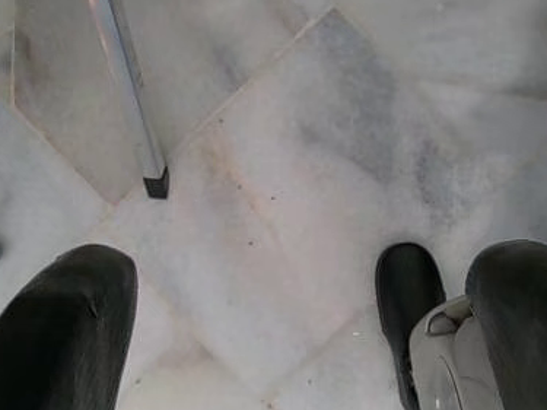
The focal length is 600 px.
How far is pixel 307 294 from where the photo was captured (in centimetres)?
64.8

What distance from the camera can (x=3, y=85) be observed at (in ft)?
2.23

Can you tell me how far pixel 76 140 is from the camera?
0.67m

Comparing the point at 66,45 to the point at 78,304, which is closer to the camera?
the point at 78,304

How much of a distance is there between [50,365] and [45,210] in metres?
0.65

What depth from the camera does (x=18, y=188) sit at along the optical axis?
676 millimetres

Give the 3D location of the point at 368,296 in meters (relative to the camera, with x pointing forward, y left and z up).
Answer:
(0.643, -0.102, -0.100)

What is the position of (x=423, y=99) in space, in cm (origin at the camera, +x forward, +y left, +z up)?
(64.5, -16.2, 11.3)

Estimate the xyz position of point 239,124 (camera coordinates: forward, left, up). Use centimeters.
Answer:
(65.9, 3.7, 8.9)

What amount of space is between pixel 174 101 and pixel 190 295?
217 mm

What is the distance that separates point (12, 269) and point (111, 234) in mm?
126

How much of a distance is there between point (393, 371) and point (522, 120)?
0.30m

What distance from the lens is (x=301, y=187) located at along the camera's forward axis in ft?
2.14

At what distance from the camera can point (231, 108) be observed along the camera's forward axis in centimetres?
66.0

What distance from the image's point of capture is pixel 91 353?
0.241 feet

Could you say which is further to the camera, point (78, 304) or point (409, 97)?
point (409, 97)

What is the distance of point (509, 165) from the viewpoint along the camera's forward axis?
2.087 ft

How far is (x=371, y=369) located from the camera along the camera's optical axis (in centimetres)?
63.9

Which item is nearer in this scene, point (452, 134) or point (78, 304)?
point (78, 304)

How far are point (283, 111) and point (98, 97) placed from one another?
210 millimetres

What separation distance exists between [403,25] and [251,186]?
0.24m
